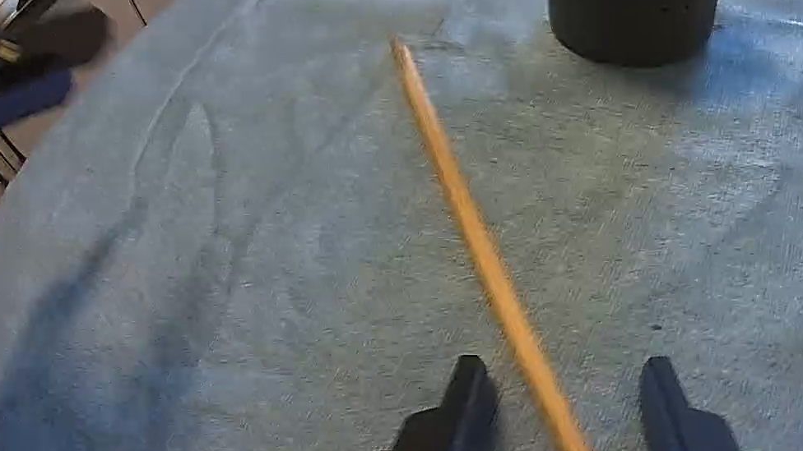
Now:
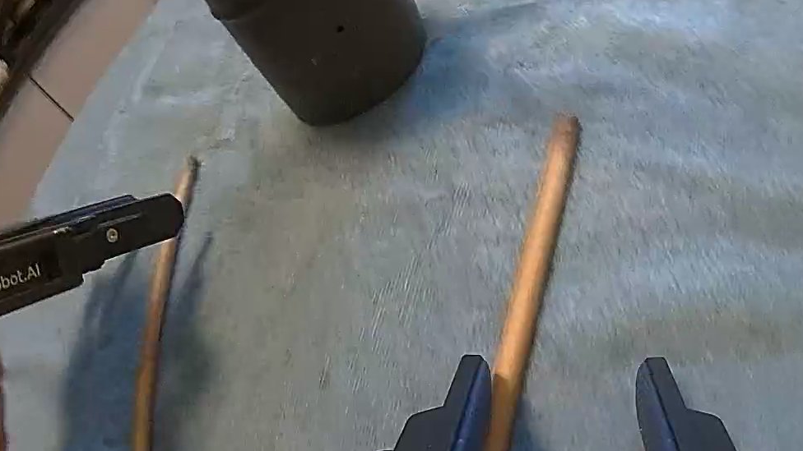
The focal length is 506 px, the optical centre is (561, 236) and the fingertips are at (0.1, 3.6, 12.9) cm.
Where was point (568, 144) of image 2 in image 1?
out of view
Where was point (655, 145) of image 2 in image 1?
out of view
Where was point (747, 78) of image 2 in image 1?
out of view
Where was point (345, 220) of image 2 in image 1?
[647, 162]
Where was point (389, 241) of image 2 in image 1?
[709, 195]
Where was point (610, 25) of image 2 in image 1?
out of view
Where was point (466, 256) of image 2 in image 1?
[798, 227]
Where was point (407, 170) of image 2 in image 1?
[725, 133]
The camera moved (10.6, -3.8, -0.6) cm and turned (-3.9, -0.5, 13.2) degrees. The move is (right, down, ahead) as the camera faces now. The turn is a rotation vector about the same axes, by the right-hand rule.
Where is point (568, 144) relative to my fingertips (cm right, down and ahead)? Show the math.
Same point in image 1: out of view, so can't triangulate
Estimated depth ≈ 16.7 cm
Right of the camera = (x − centre x) × depth / focal length = (568 − 561) × 16.7 / 506 = 0.2 cm
Down from the camera = (y − centre y) × depth / focal length = (144 − 236) × 16.7 / 506 = -3.0 cm
From the fingertips = (right, down, depth) − fingertips = (0.2, -3.0, 16.7) − (0.1, 3.6, 12.9) = (0.1, -6.6, 3.8) cm
Is that point where the fingertips would close? no
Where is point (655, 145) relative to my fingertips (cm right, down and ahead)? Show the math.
Same point in image 1: out of view, so can't triangulate
Estimated depth ≈ 16.2 cm
Right of the camera = (x − centre x) × depth / focal length = (655 − 561) × 16.2 / 506 = 3.0 cm
Down from the camera = (y − centre y) × depth / focal length = (145 − 236) × 16.2 / 506 = -2.9 cm
From the fingertips = (right, down, depth) − fingertips = (3.0, -2.9, 16.2) − (0.1, 3.6, 12.9) = (2.9, -6.5, 3.3) cm
Is that point where the fingertips would close? no
